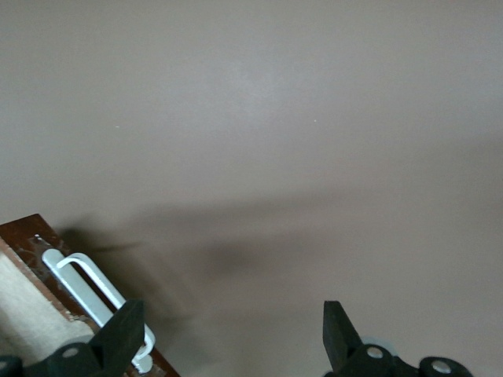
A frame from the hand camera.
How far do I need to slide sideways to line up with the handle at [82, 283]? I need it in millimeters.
Left 208 mm.
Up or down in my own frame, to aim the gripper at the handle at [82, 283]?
Down.
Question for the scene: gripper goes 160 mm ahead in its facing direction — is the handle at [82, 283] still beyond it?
Yes.
